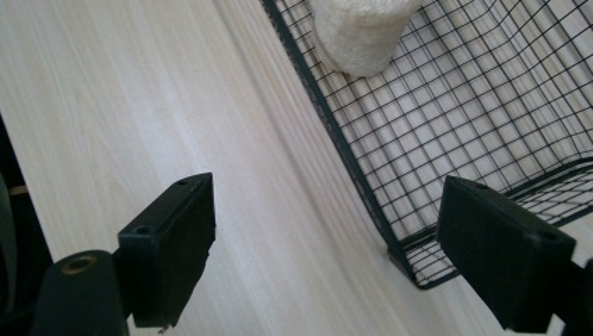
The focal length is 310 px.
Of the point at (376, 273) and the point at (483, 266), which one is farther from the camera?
The point at (376, 273) is more distant.
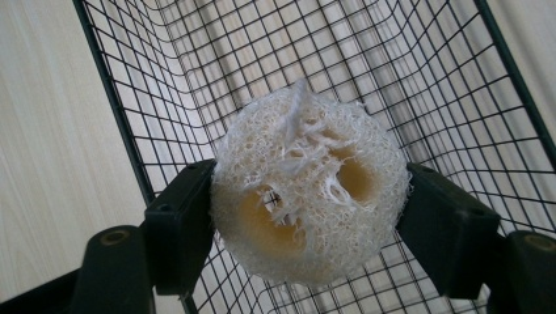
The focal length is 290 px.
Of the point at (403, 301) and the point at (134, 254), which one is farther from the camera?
The point at (403, 301) is more distant.
